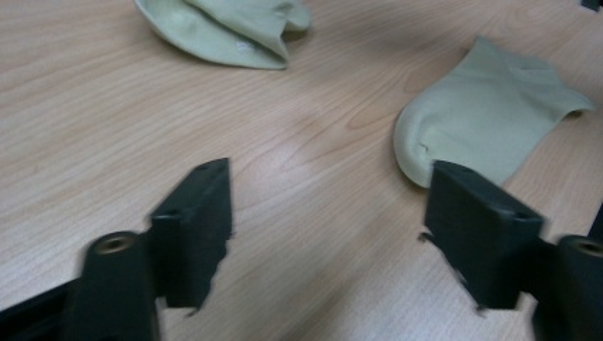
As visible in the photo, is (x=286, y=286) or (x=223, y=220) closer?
(x=223, y=220)

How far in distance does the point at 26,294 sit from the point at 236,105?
0.118 metres

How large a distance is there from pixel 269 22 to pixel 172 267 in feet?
0.571

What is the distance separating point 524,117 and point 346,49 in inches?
5.11

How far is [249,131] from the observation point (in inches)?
6.37

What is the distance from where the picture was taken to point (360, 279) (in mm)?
126

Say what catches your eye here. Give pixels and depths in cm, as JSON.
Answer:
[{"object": "flat sock", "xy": [488, 118], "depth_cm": 19.8}, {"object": "folded sock", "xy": [228, 33], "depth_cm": 20.2}]

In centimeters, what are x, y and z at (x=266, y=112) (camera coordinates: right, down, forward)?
(-1.9, -3.2, 17.2)

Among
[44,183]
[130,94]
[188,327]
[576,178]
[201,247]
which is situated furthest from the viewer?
[576,178]

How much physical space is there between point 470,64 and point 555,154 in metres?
0.084

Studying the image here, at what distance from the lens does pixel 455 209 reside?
8.2 centimetres

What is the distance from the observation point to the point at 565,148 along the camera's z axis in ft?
0.652

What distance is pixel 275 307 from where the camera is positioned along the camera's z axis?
114 mm

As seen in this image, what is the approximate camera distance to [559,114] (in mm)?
207

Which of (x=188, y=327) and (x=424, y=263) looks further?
(x=424, y=263)

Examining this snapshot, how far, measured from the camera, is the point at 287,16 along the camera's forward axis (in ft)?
0.696

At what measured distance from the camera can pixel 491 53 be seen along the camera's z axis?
0.230 m

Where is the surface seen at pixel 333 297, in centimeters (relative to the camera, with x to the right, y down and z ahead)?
(1.2, 4.9, 12.0)
